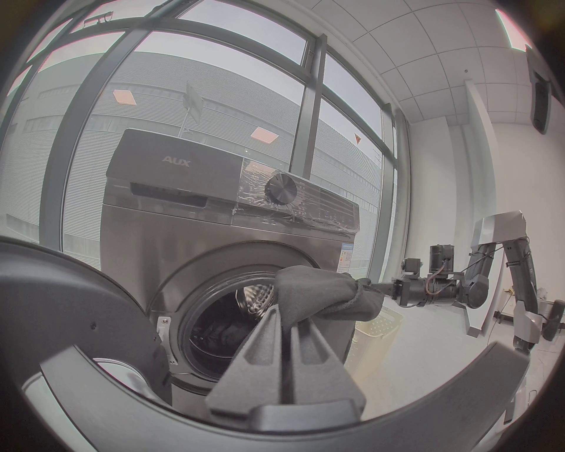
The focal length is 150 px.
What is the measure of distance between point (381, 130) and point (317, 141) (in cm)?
150.5

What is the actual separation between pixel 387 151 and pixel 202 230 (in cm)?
247.1

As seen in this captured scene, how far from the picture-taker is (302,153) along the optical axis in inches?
37.84

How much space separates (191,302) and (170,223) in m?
0.14

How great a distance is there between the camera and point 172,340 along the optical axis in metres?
0.20

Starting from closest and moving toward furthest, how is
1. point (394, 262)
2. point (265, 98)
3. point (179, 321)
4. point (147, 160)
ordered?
point (147, 160) < point (179, 321) < point (265, 98) < point (394, 262)

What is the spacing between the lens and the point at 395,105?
1723 millimetres

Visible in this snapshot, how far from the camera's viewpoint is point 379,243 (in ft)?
5.79

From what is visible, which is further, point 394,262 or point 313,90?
point 394,262

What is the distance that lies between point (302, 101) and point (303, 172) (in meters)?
0.71

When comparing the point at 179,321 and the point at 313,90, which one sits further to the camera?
the point at 313,90

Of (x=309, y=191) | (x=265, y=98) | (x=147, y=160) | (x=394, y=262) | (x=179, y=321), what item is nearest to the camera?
(x=147, y=160)

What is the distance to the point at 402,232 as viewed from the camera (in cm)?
172.5

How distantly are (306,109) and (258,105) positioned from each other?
0.37 m

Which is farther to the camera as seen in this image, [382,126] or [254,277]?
[382,126]

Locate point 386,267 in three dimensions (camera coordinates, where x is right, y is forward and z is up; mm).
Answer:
(1435, 1791, -577)

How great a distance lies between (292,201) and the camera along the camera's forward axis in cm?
28.8

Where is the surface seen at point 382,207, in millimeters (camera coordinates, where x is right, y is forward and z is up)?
(1339, 1792, 235)

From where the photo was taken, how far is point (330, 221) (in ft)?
1.17

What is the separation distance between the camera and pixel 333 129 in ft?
4.04

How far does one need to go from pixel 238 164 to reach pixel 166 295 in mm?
251

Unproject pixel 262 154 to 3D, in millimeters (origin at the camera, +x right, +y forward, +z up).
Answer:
(-124, 947, 463)

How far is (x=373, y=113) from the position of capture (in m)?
1.63
